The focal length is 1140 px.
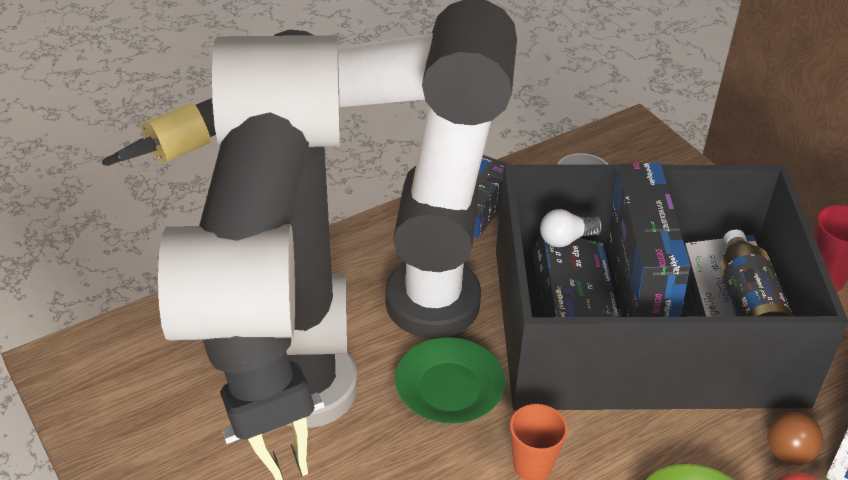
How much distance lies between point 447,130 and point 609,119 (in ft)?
2.183

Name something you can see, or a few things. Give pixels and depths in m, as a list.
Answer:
- box (574, 280): 1.525 m
- bottle (751, 279): 1.483 m

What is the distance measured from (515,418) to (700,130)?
6.983ft

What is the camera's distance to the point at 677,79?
3.519 m

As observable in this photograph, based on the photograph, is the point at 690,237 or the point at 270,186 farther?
the point at 690,237

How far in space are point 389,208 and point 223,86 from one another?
813 mm

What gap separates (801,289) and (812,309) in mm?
46

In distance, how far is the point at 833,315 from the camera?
56.06 inches

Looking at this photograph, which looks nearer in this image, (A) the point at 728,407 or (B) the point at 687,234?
(A) the point at 728,407

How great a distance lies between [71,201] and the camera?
3040mm

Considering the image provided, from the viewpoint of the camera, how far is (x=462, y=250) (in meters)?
1.479

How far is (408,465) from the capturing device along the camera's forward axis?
1.436 metres

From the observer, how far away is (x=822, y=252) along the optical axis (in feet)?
5.348

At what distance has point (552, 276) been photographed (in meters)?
1.518

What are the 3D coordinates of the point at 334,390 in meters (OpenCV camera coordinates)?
(-0.116, 0.194, 1.475)

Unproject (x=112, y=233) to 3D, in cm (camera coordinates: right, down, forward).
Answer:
(-80.6, -1.7, 295.5)

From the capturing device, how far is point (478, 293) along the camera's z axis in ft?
5.275

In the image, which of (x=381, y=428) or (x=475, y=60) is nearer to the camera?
(x=475, y=60)
